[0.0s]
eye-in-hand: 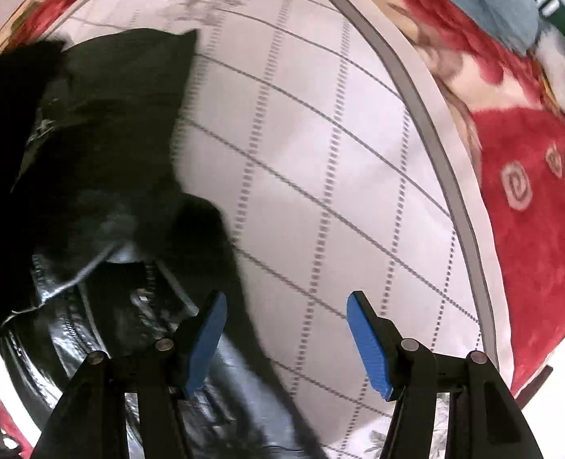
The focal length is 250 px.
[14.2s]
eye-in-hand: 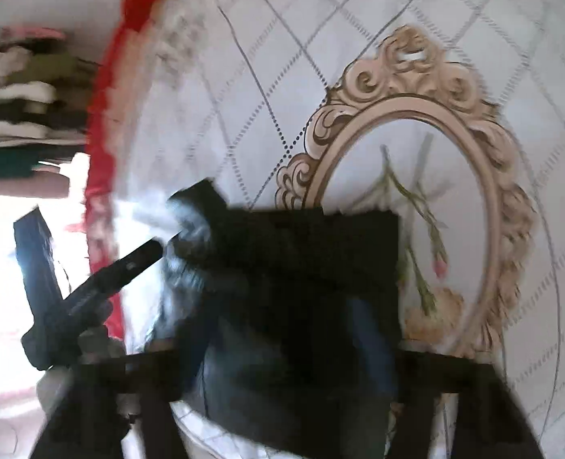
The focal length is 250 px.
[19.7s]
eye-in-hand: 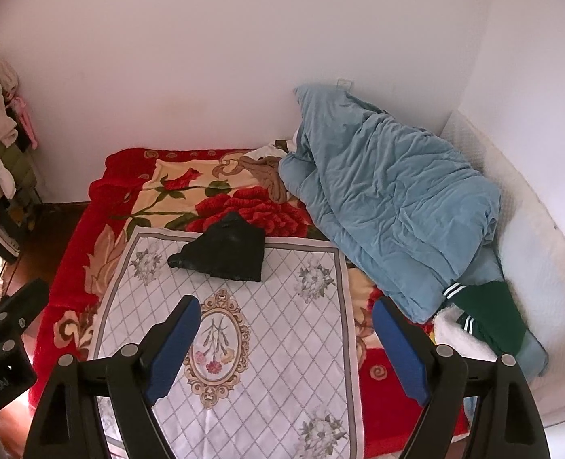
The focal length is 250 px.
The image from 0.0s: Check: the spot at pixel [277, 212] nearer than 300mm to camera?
Yep.

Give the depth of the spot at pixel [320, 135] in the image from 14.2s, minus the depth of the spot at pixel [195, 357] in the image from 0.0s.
46mm.

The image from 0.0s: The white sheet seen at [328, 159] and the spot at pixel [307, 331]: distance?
About 115mm.

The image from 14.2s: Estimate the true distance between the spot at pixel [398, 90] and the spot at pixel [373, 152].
About 34mm.

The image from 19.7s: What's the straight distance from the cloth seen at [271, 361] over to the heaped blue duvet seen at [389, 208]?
About 624mm.

